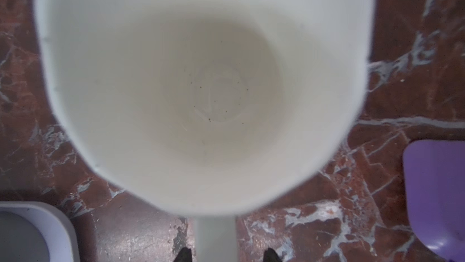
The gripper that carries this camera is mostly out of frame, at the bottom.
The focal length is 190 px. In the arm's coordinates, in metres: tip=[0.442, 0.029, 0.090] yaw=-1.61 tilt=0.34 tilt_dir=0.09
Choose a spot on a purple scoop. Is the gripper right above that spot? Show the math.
Purple scoop: at (449, 200)
Spot straight below the gripper: (226, 196)
Offset right in the picture ≈ 0.172 m
Offset up in the picture ≈ 0.007 m, after correcting for the viewing angle (in raw pixels, the point is below the landing spot)
Picture right, in the arm's axes = (cos(yaw), sin(yaw)) = (cos(-1.61), sin(-1.61)) = (-0.039, -0.999)
Picture up, in the arm's axes = (-sin(yaw), cos(yaw)) = (0.999, -0.039)
Move = offset right × picture right + offset up × picture up = 0.172 × (-0.039, -0.999) + 0.007 × (0.999, -0.039) = (0.000, -0.172) m
Goal = tip + move = (0.442, 0.029) + (0.000, -0.172) = (0.442, -0.143) m
Length of the move = √(0.000² + (-0.172)²) = 0.172 m
Lined up (within 0.02 m)? 0.172 ≥ 0.02, so no
